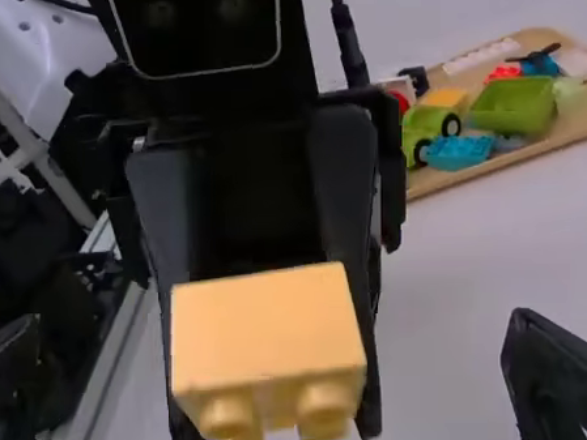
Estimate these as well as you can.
Planning a pinch grasp on the block near (268,355): how wide is it? Round it.

roughly 0.03 meters

How far away does the block near (268,355) sit from the point where this was shot? Round it.

roughly 0.09 meters

